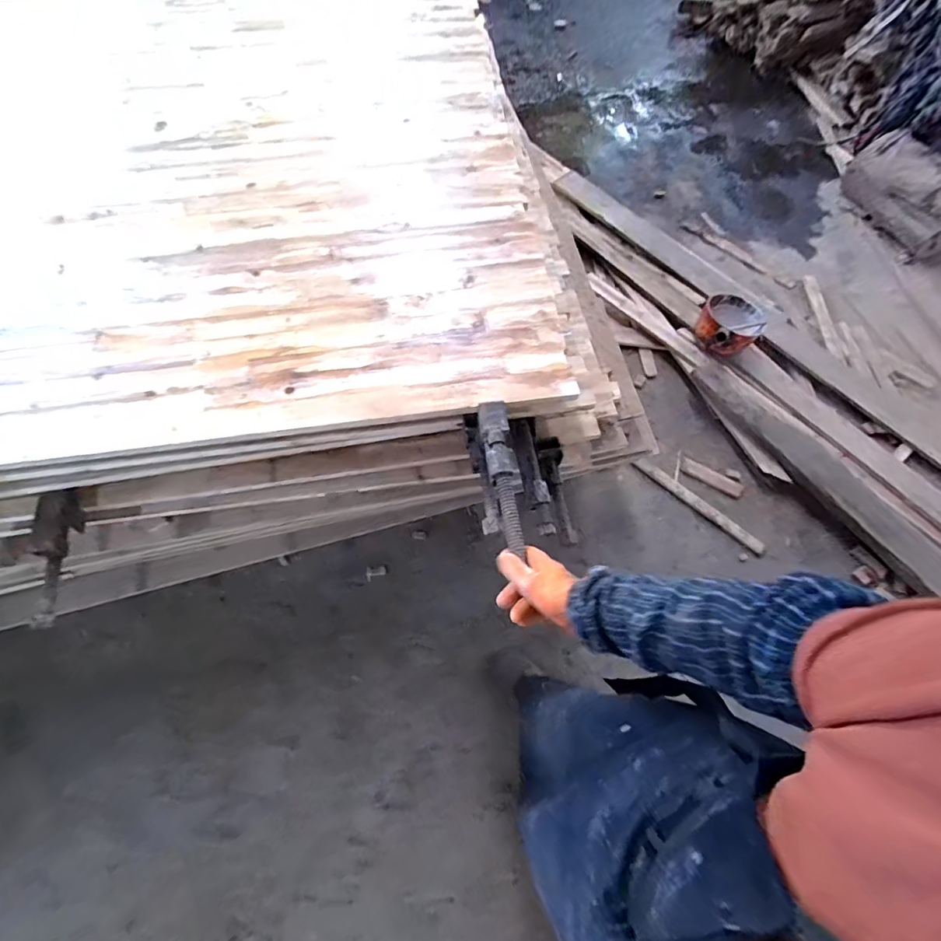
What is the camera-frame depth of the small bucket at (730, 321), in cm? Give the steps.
Edges: (694, 325), (766, 325)
True size parallel to the image plane ≈ 25.5 cm
Size in the image = 766 - 694 = 72 px
Focal length ≈ 470 px
Depth = focal length × true size / size in the image = 470 × 25.5 / 72 = 166.5 cm
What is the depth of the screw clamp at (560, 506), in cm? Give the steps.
Edges: (546, 438), (567, 547)
True size parallel to the image plane ≈ 20.2 cm
Size in the image = √((567 - 546)² + (547 - 438)²) = 111 px
Depth = focal length × true size / size in the image = 470 × 20.2 / 111 = 85.5 cm
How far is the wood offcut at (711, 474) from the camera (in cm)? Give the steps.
Edges: (678, 461), (742, 493)
True size parallel to the image plane ≈ 24.2 cm
Size in the image = √((742 - 678)² + (493 - 461)²) = 72 px
Depth = focal length × true size / size in the image = 470 × 24.2 / 72 = 158.0 cm
